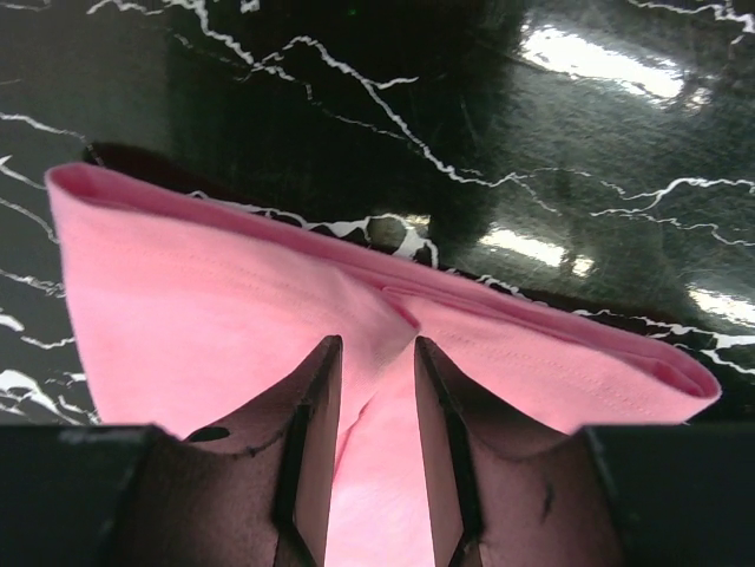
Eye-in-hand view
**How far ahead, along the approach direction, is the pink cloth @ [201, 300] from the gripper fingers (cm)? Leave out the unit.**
2.1

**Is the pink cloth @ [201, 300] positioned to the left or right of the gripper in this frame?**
left

